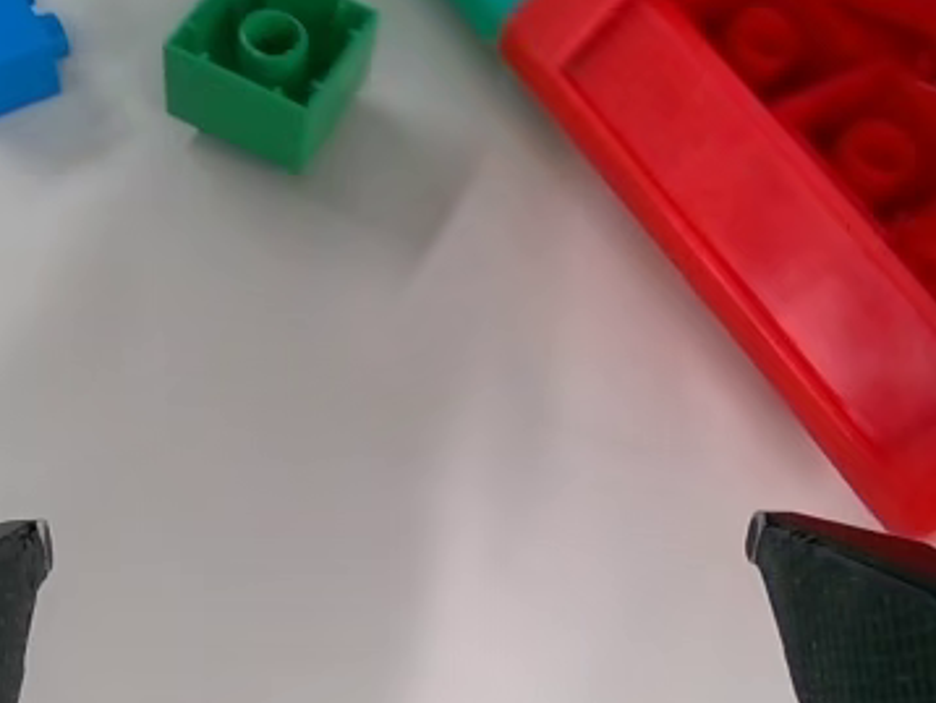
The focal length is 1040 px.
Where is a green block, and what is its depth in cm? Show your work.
Location: (270, 61)
Endpoints: (186, 22), (352, 101)
Span in pixels = sqrt((352 - 186)**2 + (101 - 22)**2) = 184 px
Real span ~ 3.7 cm
Distance from the camera = focal length * real span / span in pixels = 1040 * 3.7 / 184 = 20.9 cm
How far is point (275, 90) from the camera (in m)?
0.204
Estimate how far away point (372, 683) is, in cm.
18.1
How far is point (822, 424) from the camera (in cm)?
18.3
